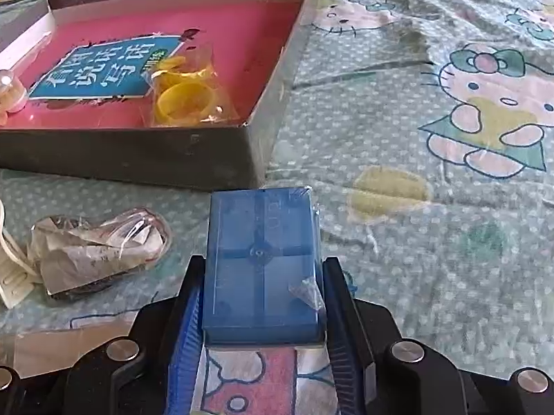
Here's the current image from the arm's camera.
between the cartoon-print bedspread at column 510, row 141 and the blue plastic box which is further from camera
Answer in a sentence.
The cartoon-print bedspread is further.

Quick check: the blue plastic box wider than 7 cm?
no

